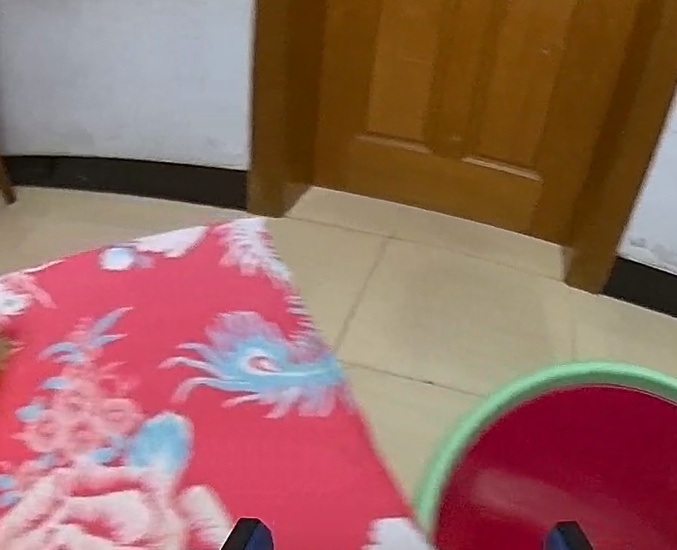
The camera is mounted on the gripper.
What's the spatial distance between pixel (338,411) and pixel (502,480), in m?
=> 0.150 m
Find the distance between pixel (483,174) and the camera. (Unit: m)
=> 1.457 m
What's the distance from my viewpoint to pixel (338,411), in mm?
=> 235 mm
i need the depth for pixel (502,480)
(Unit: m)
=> 0.313 m
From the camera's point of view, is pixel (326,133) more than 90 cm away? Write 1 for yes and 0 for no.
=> 1
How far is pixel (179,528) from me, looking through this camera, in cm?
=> 18.2 cm
